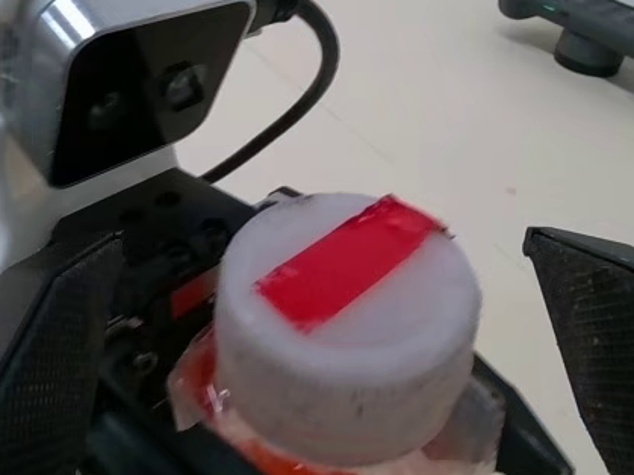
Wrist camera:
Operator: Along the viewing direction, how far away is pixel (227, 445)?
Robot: 4.3 inches
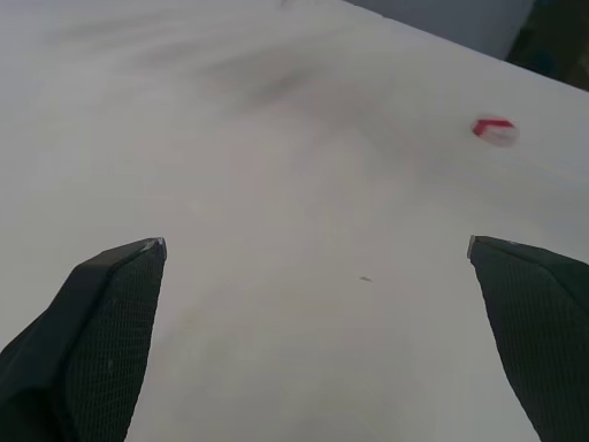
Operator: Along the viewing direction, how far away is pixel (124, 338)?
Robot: 3.0 inches
